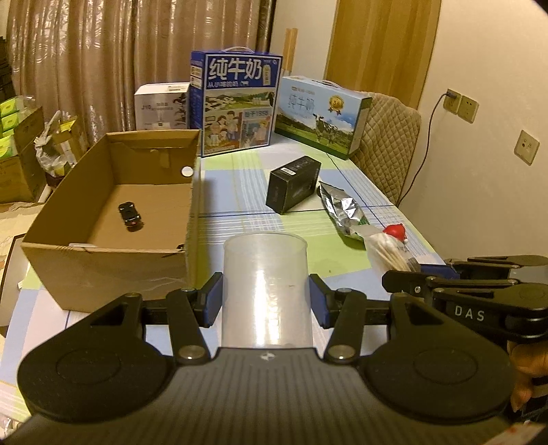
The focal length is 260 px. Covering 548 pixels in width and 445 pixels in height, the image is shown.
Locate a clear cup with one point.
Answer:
(266,284)

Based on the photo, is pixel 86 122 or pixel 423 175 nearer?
pixel 423 175

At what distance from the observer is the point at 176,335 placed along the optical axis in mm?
67

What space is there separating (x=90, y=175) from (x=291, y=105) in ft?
2.06

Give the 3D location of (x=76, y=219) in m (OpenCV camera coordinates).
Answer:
(-0.314, 0.005, 0.336)

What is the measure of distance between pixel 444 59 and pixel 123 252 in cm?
123.7

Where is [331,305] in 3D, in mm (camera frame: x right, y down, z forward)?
(26, 37, 100)

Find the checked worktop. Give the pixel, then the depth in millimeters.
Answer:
(240,178), 601 millimeters

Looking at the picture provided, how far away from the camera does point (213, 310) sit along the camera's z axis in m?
0.11

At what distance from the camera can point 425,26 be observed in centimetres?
68.9

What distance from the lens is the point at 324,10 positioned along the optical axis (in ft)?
2.30

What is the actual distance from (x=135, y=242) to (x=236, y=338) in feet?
1.15

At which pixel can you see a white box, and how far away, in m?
(161, 106), 0.545 m

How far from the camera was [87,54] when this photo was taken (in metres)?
1.04

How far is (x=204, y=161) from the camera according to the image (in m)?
0.65

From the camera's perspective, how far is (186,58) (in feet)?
4.32

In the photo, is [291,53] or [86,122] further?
[86,122]

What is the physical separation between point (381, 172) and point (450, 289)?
3.329 ft

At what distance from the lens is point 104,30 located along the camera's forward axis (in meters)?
1.00

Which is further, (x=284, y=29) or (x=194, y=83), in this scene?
(x=284, y=29)
